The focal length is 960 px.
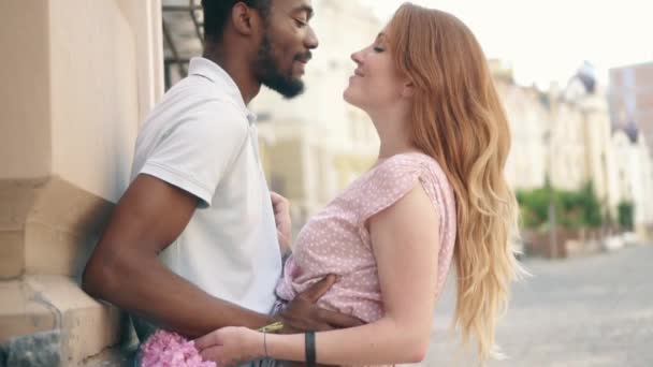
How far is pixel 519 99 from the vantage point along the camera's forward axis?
58.2 metres

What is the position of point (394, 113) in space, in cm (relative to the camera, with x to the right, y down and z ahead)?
(19, -20, 273)

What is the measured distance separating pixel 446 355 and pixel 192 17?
498 cm

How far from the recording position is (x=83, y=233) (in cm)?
249

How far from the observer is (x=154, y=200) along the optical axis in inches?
87.7

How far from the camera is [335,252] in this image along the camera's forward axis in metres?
2.52

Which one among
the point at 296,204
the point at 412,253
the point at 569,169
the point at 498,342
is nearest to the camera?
the point at 412,253

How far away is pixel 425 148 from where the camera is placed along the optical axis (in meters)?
2.63

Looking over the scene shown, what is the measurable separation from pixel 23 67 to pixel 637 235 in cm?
7090

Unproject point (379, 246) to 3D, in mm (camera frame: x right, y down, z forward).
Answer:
(134, 159, 2420)

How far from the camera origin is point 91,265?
2227mm

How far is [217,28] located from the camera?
299cm

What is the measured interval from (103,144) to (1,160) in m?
0.66

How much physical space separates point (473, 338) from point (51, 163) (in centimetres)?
149

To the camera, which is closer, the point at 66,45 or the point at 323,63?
the point at 66,45

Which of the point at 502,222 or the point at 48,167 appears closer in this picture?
the point at 48,167

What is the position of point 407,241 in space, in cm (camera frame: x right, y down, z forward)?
(20, 15, 238)

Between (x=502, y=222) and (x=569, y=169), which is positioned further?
(x=569, y=169)

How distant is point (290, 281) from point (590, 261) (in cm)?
3790

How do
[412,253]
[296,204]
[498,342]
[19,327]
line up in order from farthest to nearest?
1. [296,204]
2. [498,342]
3. [412,253]
4. [19,327]

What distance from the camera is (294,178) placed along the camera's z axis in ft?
131

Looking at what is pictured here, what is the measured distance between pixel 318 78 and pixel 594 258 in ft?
48.6

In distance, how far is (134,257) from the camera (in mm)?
2207
